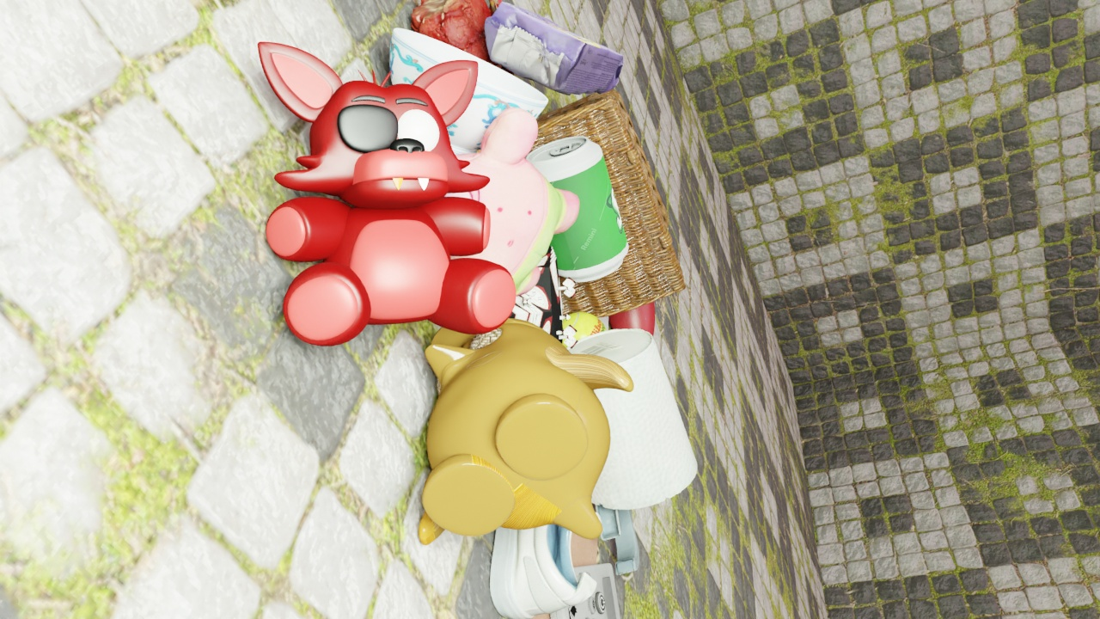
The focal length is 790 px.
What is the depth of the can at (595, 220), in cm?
84.5
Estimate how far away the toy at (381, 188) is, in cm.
53.4
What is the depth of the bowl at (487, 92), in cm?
69.5
